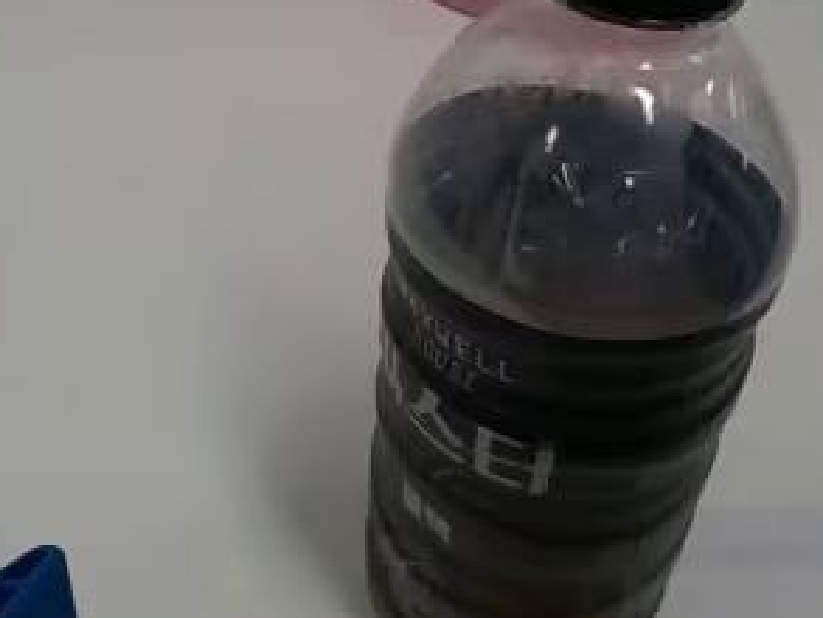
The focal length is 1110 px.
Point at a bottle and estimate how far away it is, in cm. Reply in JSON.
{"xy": [585, 231], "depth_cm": 16.0}
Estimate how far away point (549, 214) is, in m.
0.161
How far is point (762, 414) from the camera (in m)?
0.317
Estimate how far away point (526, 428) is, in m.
0.181
